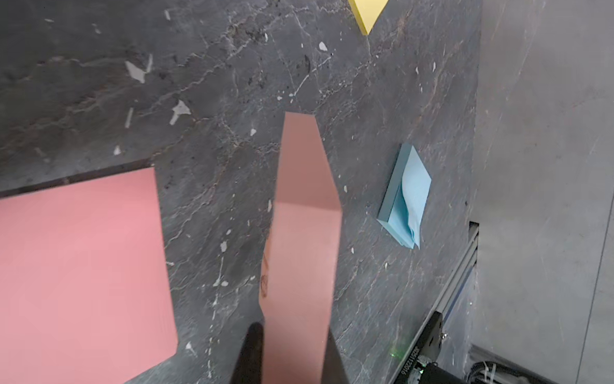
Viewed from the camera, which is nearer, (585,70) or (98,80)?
(98,80)

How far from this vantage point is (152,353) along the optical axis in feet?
0.532

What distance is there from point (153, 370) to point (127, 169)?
0.090 meters

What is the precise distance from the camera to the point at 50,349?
4.97 inches

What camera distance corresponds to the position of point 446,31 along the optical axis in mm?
386

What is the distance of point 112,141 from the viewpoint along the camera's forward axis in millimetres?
129

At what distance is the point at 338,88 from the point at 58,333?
0.645 feet

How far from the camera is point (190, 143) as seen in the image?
0.510 feet

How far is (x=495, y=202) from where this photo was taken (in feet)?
2.121

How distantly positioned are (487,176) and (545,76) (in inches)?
7.04

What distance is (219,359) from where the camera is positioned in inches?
7.89

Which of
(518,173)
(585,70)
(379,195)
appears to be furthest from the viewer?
(518,173)

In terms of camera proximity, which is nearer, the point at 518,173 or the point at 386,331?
the point at 386,331

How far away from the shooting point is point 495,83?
22.34 inches

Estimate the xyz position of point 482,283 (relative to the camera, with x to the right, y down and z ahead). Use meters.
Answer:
(0.342, 0.162, 0.728)

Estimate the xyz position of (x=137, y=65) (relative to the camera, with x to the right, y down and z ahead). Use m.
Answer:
(-0.067, -0.047, 0.129)

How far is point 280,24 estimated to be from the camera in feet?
0.605

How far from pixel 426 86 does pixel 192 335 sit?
31.6 cm

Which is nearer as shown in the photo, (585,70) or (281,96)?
(281,96)

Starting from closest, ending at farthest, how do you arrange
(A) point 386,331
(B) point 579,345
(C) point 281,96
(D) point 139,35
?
(D) point 139,35, (C) point 281,96, (A) point 386,331, (B) point 579,345

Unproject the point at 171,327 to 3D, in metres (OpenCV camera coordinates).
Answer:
(-0.063, 0.057, 0.165)

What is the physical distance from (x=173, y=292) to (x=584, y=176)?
24.27 inches
